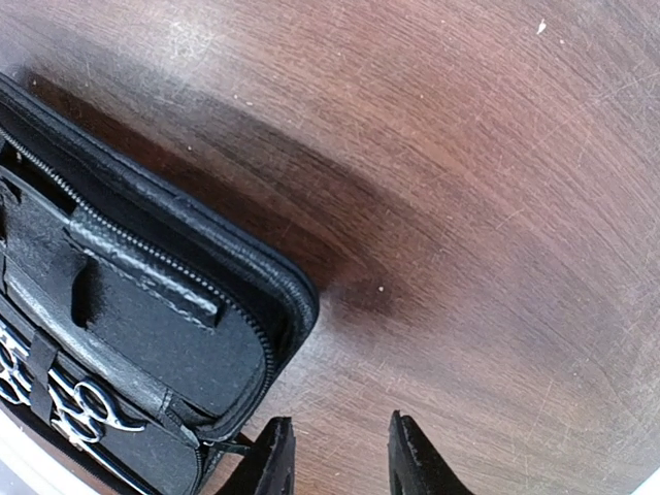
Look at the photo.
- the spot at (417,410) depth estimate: 5 in.
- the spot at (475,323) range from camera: 5 in.
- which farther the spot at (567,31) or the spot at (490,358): The spot at (490,358).
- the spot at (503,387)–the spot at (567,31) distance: 5 in.
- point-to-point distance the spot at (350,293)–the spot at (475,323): 2 in.
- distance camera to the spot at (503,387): 5 in.
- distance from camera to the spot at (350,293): 5 in.
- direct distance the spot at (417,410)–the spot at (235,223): 4 in.
